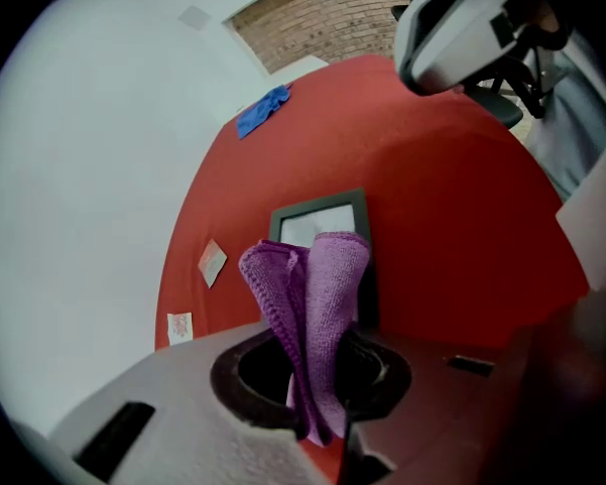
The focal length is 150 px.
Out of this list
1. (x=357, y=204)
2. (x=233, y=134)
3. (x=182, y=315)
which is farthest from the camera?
(x=233, y=134)

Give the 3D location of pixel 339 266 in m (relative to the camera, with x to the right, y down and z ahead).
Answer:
(0.021, 0.014, 0.088)

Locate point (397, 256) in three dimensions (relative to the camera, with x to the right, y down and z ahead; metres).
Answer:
(0.083, 0.012, 0.120)

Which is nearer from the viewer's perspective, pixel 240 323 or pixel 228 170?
pixel 240 323

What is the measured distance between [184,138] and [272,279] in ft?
2.479

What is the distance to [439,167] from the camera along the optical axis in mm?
124

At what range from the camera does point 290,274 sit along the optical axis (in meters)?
0.094

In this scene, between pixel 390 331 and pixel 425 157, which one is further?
pixel 425 157

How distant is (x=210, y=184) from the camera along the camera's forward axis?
37.8 centimetres

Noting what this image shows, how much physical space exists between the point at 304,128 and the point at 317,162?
12.9 cm

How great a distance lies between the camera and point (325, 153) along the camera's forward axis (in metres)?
0.209

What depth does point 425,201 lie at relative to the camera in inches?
4.84

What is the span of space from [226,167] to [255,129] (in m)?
0.154

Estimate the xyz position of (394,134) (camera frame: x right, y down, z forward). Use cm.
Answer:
(12.7, -15.1, 16.6)

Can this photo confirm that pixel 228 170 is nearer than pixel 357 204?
No

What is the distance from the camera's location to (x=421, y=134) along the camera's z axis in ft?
0.479

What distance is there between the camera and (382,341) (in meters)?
0.064

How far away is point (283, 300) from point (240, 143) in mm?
489

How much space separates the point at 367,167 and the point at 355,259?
136 mm

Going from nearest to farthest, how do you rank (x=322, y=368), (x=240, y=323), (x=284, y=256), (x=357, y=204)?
(x=322, y=368) → (x=284, y=256) → (x=357, y=204) → (x=240, y=323)

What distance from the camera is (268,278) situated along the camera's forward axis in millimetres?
86

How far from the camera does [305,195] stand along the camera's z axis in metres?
0.196

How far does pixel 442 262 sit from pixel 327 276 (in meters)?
0.104
